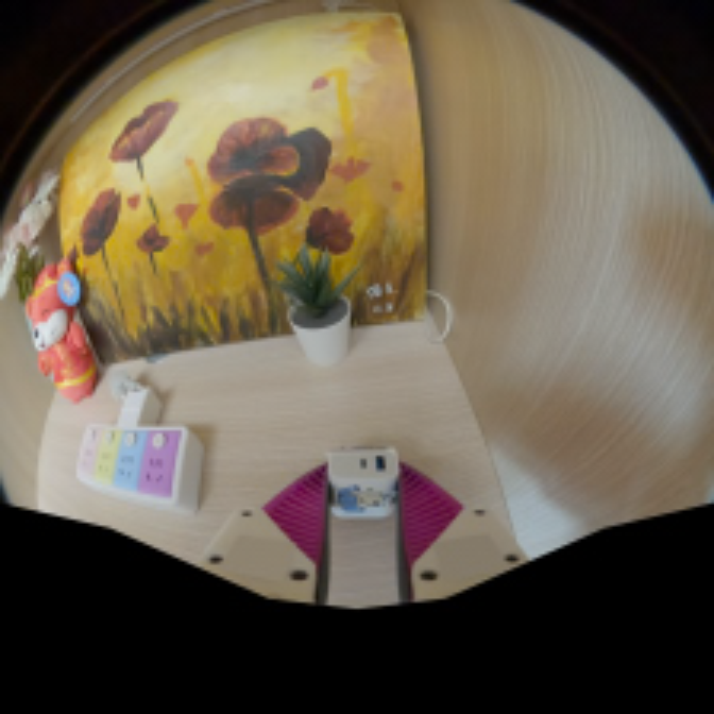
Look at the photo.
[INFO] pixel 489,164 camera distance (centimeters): 13.3
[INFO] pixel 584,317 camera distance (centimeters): 9.2
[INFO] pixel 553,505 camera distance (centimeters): 11.4
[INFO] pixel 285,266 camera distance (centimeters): 23.9
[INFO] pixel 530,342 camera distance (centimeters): 14.0
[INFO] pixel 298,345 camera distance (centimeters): 30.8
